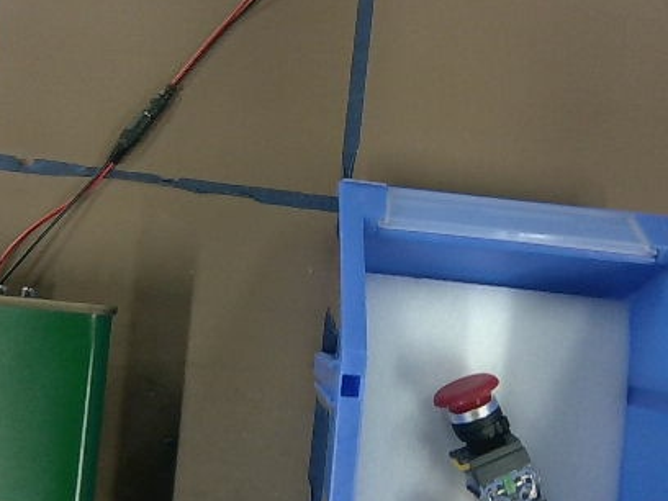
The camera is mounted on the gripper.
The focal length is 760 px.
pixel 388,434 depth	17.6in
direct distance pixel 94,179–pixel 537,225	10.6in
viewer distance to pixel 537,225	17.1in
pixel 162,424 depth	18.3in
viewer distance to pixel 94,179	18.6in
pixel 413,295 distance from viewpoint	17.9in
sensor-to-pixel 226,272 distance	18.7in
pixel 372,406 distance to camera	17.6in
